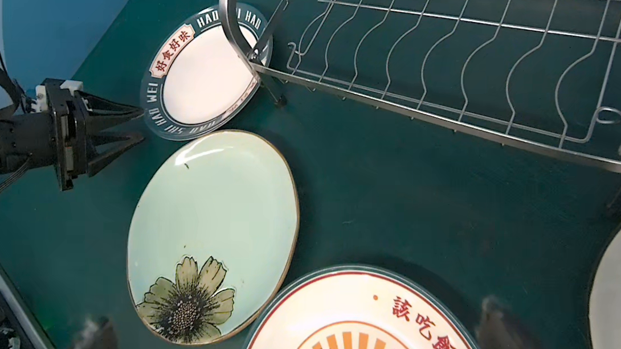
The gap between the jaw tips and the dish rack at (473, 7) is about 38.9 cm.
